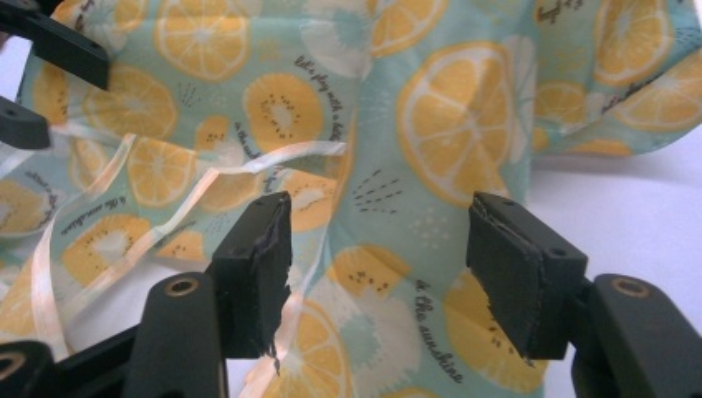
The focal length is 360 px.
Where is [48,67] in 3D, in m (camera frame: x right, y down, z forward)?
(-0.169, -0.074, 0.201)

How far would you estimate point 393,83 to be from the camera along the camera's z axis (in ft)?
0.380

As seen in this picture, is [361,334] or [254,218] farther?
[361,334]

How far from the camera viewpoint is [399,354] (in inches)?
4.94

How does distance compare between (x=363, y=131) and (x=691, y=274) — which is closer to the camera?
(x=363, y=131)

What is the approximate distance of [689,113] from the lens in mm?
176

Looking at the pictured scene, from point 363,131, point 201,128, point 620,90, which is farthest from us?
point 201,128

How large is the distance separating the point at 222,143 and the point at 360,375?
148 millimetres

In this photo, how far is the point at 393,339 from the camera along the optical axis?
0.126 m

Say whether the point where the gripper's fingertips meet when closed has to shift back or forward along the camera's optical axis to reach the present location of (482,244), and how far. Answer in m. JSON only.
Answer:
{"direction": "back", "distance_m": 0.025}

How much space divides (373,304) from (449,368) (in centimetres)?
3.3

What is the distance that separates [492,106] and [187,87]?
16.4 cm

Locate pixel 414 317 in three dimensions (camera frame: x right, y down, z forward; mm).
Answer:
(22, 41, 123)

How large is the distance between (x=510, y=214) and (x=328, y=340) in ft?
0.277

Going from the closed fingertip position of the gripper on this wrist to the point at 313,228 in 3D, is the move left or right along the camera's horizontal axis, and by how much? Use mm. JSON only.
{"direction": "left", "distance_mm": 27}

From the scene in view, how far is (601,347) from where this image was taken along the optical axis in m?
0.062

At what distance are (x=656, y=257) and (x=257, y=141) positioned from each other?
0.721ft

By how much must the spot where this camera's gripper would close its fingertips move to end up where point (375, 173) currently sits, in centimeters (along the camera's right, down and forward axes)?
(0.0, -1.5, 0.9)

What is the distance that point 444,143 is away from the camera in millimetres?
112

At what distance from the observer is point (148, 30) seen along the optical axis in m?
0.188

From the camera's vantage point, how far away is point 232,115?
0.668 feet

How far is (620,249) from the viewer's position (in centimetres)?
18.6

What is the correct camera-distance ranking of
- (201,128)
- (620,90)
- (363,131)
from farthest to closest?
1. (201,128)
2. (620,90)
3. (363,131)

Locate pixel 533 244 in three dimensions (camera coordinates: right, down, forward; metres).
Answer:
(0.037, 0.009, 0.072)

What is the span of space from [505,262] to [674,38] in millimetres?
166

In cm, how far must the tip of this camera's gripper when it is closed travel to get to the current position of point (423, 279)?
2.7
